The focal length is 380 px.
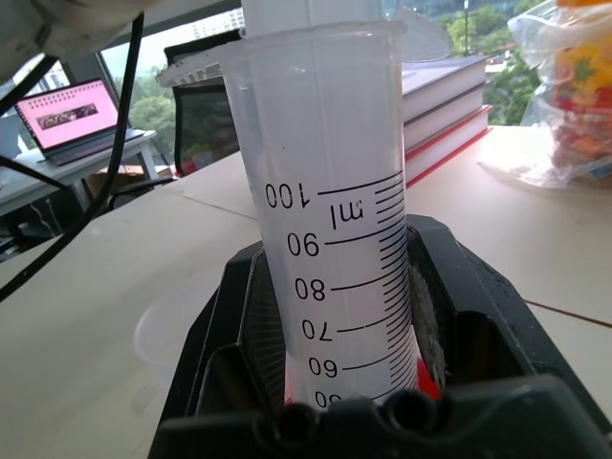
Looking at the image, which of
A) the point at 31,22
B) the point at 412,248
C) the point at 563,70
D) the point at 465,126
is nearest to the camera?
the point at 412,248

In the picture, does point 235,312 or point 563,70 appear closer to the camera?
point 235,312

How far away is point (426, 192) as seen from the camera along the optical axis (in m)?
0.43

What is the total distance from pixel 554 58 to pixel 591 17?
39 mm

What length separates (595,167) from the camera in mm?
370

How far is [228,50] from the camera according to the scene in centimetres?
6.6

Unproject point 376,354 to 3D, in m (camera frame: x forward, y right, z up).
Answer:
(0.084, 0.017, -0.028)

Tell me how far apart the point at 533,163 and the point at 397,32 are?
1.441 feet

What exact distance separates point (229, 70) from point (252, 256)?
0.04m

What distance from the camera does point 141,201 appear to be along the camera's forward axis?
1.879 ft

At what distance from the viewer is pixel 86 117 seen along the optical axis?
4.155ft

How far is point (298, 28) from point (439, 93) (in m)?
0.51

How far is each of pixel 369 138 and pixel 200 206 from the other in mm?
475

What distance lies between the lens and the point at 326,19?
0.213 ft

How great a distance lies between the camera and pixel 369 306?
7.9 centimetres

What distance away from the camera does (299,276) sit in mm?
77

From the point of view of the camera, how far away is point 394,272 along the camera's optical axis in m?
0.08

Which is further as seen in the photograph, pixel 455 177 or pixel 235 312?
pixel 455 177

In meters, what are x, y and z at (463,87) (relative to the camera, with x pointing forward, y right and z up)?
(0.544, 0.235, 0.206)

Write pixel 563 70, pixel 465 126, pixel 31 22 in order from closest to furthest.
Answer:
pixel 31 22 → pixel 563 70 → pixel 465 126

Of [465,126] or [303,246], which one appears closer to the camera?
[303,246]

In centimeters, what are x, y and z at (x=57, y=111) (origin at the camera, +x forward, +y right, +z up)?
(120.0, -77.5, 37.8)
